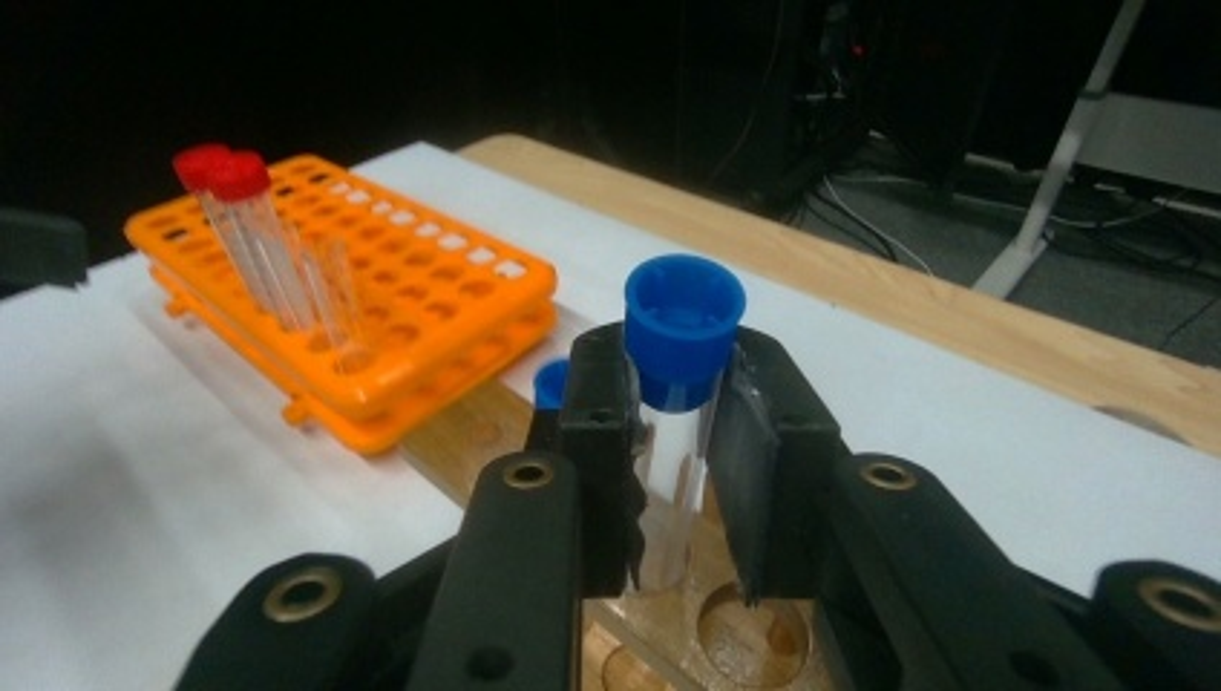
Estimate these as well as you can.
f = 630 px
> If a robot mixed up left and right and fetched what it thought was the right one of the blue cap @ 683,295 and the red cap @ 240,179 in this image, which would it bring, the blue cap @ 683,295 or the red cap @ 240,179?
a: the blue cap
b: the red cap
b
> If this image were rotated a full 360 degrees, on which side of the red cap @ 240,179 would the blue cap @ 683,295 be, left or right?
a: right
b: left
a
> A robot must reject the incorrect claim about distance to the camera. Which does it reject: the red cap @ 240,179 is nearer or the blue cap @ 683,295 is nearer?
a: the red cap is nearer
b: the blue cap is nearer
a
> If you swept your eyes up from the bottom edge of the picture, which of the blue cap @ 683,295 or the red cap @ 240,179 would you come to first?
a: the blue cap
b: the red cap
a
